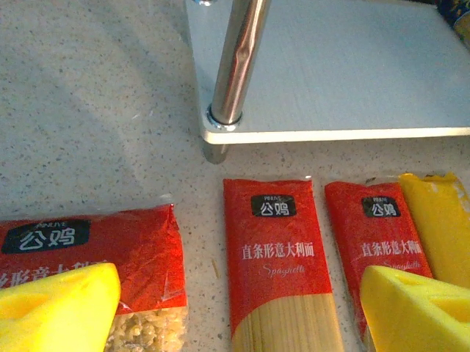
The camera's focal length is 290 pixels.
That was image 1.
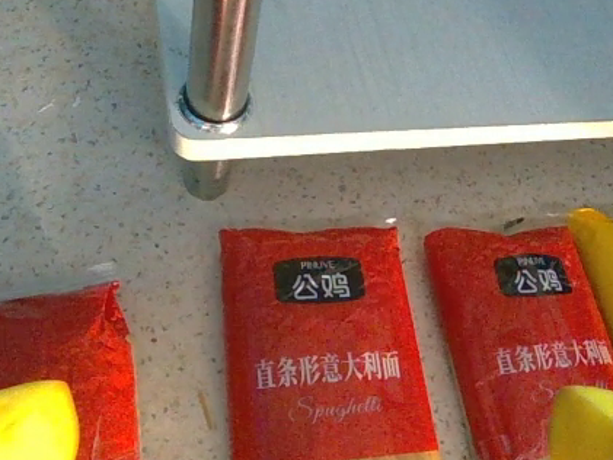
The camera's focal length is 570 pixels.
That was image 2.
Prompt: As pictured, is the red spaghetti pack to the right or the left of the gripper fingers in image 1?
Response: Right

